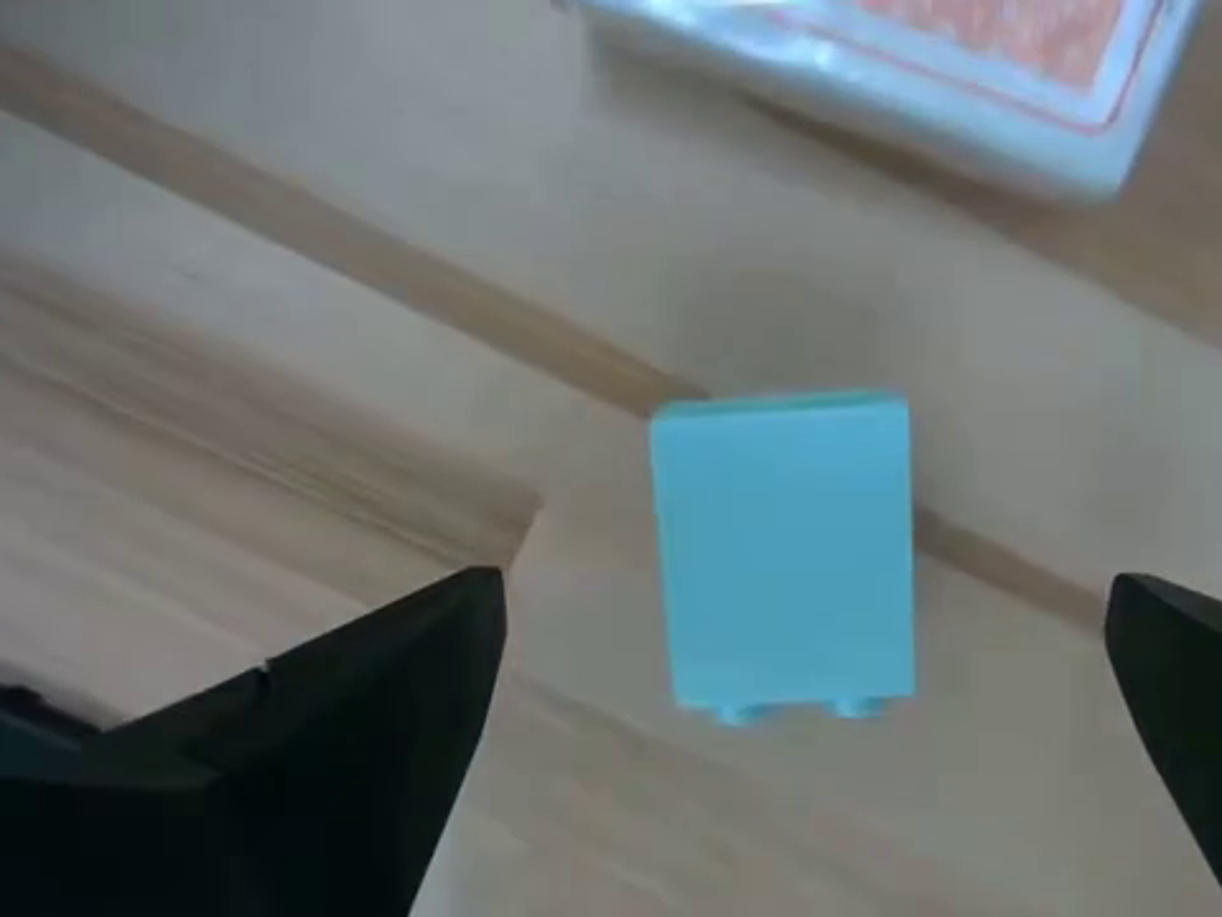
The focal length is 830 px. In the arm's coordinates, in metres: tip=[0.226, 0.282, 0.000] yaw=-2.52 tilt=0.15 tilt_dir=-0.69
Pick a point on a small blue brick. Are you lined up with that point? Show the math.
Small blue brick: at (785, 554)
Where the gripper would land: (815, 603)
Error right in the image ≈ -0.004 m
Error up in the image ≈ 0.009 m
Image right, in the arm's axes = (cos(yaw), sin(yaw)) = (cos(-2.52), sin(-2.52)) = (-0.813, -0.582)
Image up, in the arm's axes = (-sin(yaw), cos(yaw)) = (0.582, -0.813)
Move = error right · image right + error up · image up = -0.004 · (-0.813, -0.582) + 0.009 · (0.582, -0.813) = (0.008, -0.005) m
Goal = tip + move = (0.226, 0.282) + (0.008, -0.005) = (0.234, 0.277) m
Length of the move = √(0.008² + (-0.005)²) = 0.009 m
Lined up (within 0.02 m)? 0.009 < 0.02, so yes
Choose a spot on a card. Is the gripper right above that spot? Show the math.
Card: at (940, 72)
Where the gripper would land: (815, 603)
Error right in the image ≈ 0.012 m
Error up in the image ≈ 0.064 m
Image right, in the arm's axes = (cos(yaw), sin(yaw)) = (cos(-2.52), sin(-2.52)) = (-0.813, -0.582)
Image up, in the arm's axes = (-sin(yaw), cos(yaw)) = (0.582, -0.813)
Move = error right · image right + error up · image up = 0.012 · (-0.813, -0.582) + 0.064 · (0.582, -0.813) = (0.027, -0.059) m
Goal = tip + move = (0.226, 0.282) + (0.027, -0.059) = (0.253, 0.223) m
Length of the move = √(0.027² + (-0.059)²) = 0.065 m
Lined up (within 0.02 m)? 0.065 ≥ 0.02, so no
